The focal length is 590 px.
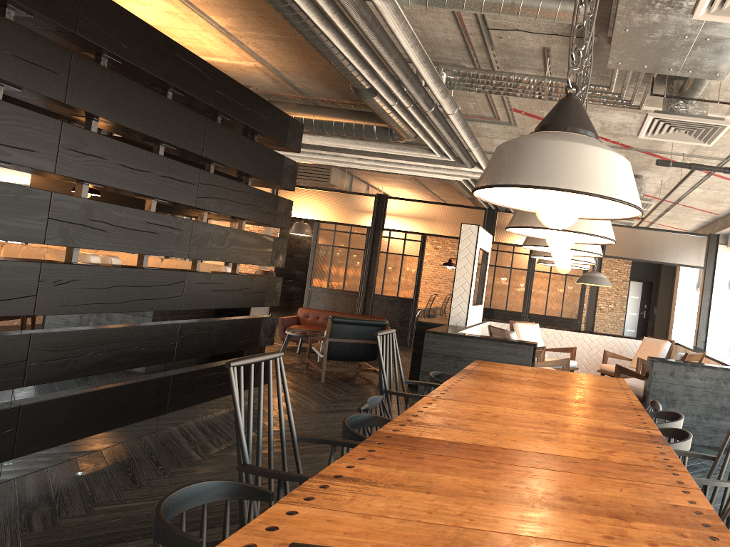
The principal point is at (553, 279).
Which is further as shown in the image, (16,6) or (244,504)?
(16,6)

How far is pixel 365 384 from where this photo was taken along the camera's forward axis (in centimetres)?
715

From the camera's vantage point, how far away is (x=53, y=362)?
3342 mm

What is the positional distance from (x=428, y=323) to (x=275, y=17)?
401cm

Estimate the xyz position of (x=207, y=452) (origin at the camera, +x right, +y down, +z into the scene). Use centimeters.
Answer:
(-236, 119, 406)

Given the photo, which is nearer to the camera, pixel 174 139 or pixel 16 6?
pixel 16 6

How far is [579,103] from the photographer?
1226mm

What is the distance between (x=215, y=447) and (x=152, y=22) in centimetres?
334

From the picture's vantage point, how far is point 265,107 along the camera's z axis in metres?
5.20

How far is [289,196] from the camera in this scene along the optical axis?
416 inches

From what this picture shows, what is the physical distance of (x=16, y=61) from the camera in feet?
9.54

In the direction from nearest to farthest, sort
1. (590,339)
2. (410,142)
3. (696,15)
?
(696,15) < (410,142) < (590,339)

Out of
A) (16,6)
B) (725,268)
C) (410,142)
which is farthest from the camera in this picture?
(725,268)

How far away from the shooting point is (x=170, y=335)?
4.32 metres

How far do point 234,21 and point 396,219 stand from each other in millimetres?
6160

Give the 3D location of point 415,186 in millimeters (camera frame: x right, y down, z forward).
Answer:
(-2682, -1798, 11517)

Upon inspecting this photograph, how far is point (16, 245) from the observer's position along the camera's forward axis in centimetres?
391

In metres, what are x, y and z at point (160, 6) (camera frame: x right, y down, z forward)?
(-2.87, -1.99, 4.32)

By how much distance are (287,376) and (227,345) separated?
7.02 ft

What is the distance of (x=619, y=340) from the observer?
962cm

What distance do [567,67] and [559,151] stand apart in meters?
3.70

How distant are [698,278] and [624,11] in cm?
1141

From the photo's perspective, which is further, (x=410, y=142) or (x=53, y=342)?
(x=410, y=142)
